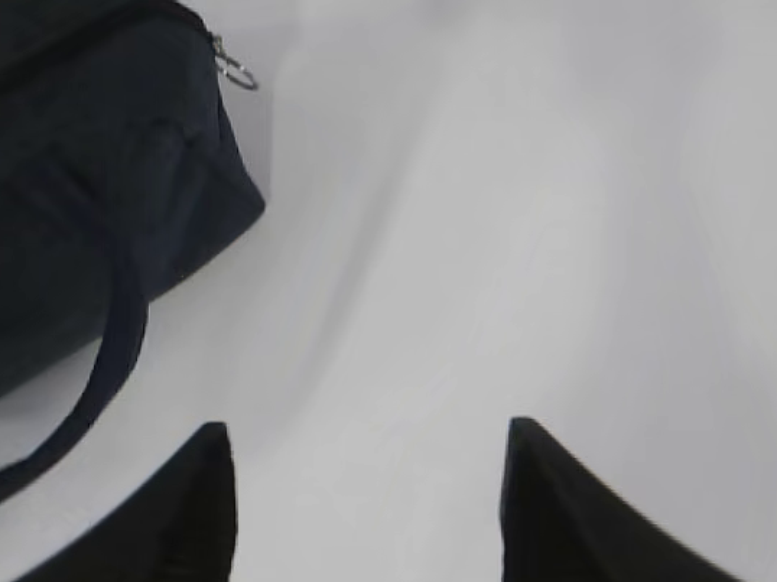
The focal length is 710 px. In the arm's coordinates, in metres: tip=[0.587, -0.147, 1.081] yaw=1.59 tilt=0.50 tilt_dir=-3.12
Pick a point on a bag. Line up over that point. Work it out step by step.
Bag: at (77, 179)
Spot straight below the gripper: (356, 397)
Gap right in the image ≈ -0.107 m
Gap up in the image ≈ 0.092 m
Image right, in the arm's axes = (cos(yaw), sin(yaw)) = (cos(1.59), sin(1.59)) = (-0.019, 1.000)
Image up, in the arm's axes = (-sin(yaw), cos(yaw)) = (-1.000, -0.019)
Move = gap right × image right + gap up × image up = -0.107 × (-0.019, 1.000) + 0.092 × (-1.000, -0.019) = (-0.090, -0.109) m
Goal = tip + move = (0.587, -0.147) + (-0.090, -0.109) = (0.497, -0.256) m
Length of the move = √((-0.090)² + (-0.109)²) = 0.141 m
Lined up before the move (within 0.02 m)? 0.141 ≥ 0.02, so no
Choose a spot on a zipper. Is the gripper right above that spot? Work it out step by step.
Zipper: at (90, 35)
Spot straight below the gripper: (356, 397)
Gap right in the image ≈ -0.101 m
Gap up in the image ≈ 0.147 m
Image right, in the arm's axes = (cos(yaw), sin(yaw)) = (cos(1.59), sin(1.59)) = (-0.019, 1.000)
Image up, in the arm's axes = (-sin(yaw), cos(yaw)) = (-1.000, -0.019)
Move = gap right × image right + gap up × image up = -0.101 × (-0.019, 1.000) + 0.147 × (-1.000, -0.019) = (-0.145, -0.104) m
Goal = tip + move = (0.587, -0.147) + (-0.145, -0.104) = (0.442, -0.251) m
Length of the move = √((-0.145)² + (-0.104)²) = 0.178 m
Lined up (within 0.02 m)? 0.178 ≥ 0.02, so no
